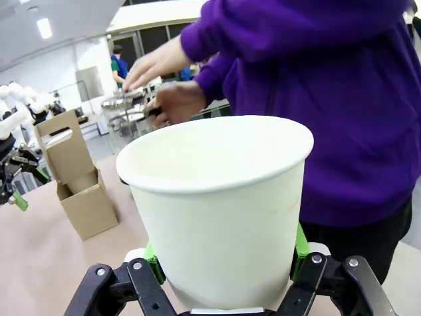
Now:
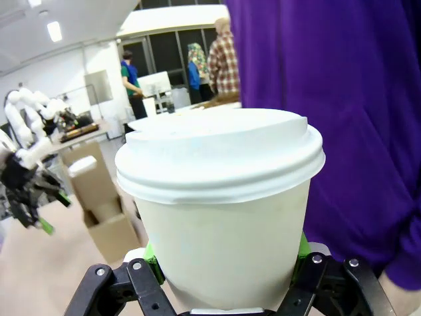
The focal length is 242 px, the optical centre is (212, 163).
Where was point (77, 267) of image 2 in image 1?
[53, 245]
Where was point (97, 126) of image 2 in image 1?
[86, 118]
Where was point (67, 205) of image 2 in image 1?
[45, 182]
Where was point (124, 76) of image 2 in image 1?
[114, 70]
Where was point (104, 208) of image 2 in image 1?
[80, 182]
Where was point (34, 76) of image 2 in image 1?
[25, 74]
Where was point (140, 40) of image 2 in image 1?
[130, 35]
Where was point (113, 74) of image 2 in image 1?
[103, 69]
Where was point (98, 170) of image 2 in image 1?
[74, 141]
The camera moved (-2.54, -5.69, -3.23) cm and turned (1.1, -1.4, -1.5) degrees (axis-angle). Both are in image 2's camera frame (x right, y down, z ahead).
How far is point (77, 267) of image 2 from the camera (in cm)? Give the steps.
Same point in image 1: (53, 245)
Lens distortion: too large to triangulate
Depth ≈ 42.8 cm
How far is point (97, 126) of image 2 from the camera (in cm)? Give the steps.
Same point in image 1: (86, 118)
Lens distortion: too large to triangulate
Depth ≈ 196.4 cm
